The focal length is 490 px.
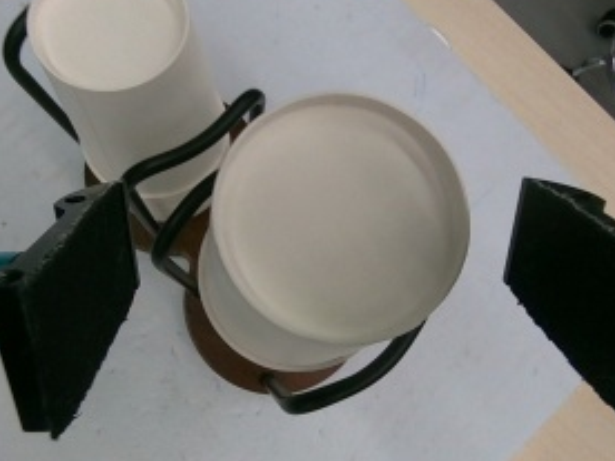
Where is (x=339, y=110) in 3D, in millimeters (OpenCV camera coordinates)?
(8, -29, 120)

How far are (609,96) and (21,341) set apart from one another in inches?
53.98

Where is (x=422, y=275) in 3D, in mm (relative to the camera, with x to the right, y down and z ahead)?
(27, 10, 115)

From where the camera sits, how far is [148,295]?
0.932 feet

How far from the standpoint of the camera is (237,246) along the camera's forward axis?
0.364ft

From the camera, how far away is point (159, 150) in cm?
19.7

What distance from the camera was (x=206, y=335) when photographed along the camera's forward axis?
0.898 feet

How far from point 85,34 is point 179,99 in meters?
0.04

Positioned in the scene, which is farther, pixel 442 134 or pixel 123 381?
pixel 442 134

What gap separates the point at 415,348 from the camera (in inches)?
11.71

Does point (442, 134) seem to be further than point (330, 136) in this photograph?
Yes

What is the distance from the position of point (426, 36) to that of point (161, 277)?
0.808ft

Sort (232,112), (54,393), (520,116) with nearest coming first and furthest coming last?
(54,393)
(232,112)
(520,116)

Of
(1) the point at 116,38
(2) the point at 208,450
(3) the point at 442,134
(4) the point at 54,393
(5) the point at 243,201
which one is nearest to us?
(4) the point at 54,393

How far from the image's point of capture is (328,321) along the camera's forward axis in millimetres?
111

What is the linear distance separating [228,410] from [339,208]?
0.658ft

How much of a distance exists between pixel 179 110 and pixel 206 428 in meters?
0.18

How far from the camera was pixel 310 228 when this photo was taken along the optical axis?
0.11 meters

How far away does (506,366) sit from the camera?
30.2cm

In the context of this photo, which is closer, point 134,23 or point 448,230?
point 448,230

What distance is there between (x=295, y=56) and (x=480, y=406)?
9.99 inches

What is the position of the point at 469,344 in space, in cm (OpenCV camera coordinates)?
(9.9, 7.0, 30.2)

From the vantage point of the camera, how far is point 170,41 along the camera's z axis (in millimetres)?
163
